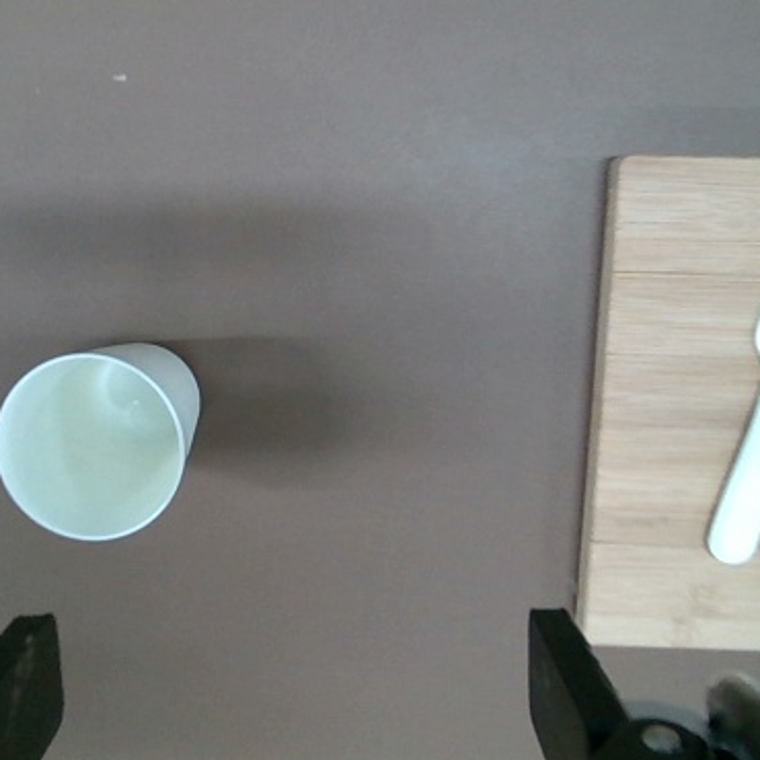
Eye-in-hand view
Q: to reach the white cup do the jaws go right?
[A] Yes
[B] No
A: B
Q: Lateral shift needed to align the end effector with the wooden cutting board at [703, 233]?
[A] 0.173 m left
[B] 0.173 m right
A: B
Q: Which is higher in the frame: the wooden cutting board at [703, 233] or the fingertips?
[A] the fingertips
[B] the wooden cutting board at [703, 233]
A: B
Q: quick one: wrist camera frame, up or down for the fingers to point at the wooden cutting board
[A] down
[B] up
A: B
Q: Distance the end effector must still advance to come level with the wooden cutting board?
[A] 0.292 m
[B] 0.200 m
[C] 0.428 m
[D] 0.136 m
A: B
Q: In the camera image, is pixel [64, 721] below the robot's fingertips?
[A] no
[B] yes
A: B
